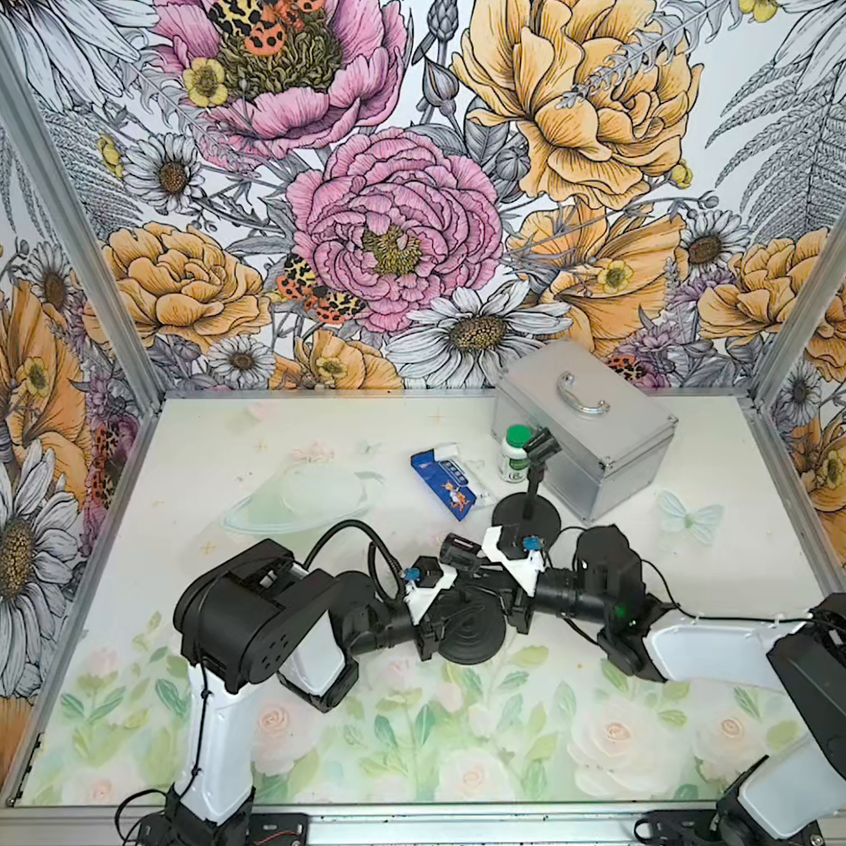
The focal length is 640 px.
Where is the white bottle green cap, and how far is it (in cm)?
(512, 465), 107.2 cm
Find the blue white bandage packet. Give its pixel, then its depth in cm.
(441, 467), 107.9 cm
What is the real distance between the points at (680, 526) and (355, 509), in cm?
53.5
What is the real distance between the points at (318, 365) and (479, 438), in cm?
34.0
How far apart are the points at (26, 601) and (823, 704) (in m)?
0.952
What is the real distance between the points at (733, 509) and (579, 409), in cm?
32.6
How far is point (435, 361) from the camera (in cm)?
122.6
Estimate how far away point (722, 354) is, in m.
1.214
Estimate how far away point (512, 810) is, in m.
0.790
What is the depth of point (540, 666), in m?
0.901
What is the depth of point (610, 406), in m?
0.991
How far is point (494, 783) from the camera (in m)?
0.807
